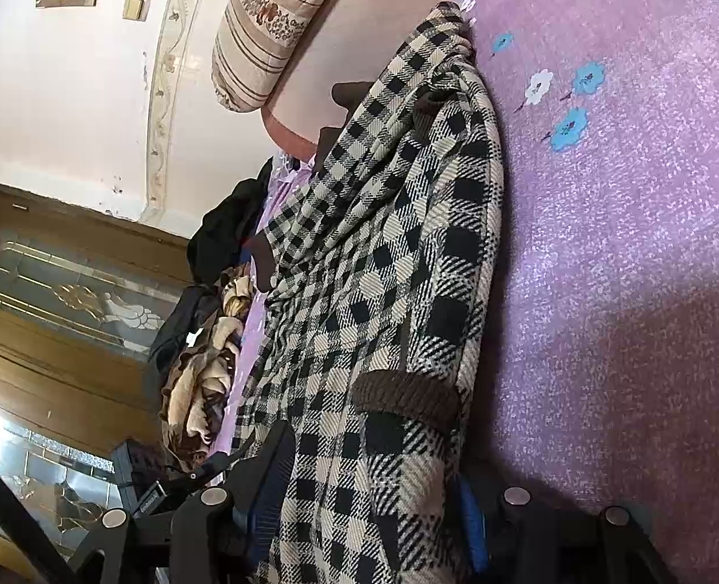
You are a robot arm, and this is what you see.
farther from viewpoint pixel <606, 447> vs pixel <194, 445>: Pixel <194, 445>
larger camera distance pixel <488, 162> or pixel <437, 348>: Pixel <488, 162>
which farther pixel <302, 348> vs pixel <245, 270>: Pixel <245, 270>
